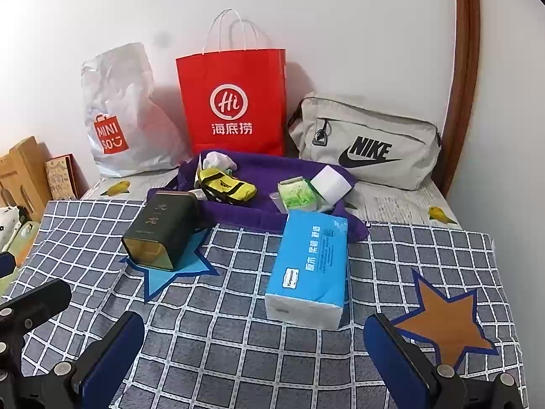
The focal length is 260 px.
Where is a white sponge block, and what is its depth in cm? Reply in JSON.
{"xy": [331, 182], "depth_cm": 42.4}
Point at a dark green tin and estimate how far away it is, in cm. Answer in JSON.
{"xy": [161, 231], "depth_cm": 34.6}
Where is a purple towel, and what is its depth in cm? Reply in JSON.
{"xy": [249, 214], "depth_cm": 41.3}
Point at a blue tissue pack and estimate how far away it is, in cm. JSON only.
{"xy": [312, 264], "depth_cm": 29.4}
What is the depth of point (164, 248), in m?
0.339
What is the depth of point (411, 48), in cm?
43.6
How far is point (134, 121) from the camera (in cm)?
47.6
